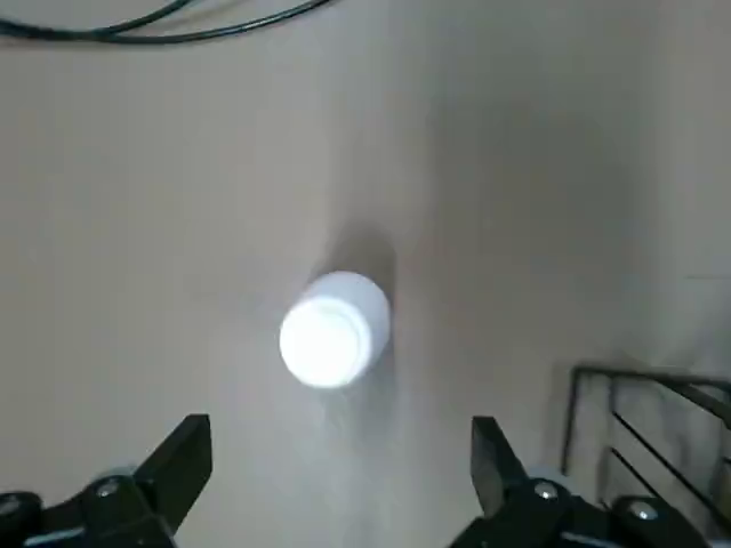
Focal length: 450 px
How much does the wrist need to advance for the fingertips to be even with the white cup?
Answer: 10.4cm.
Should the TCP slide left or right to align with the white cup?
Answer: Left.
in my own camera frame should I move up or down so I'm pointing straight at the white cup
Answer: Up.
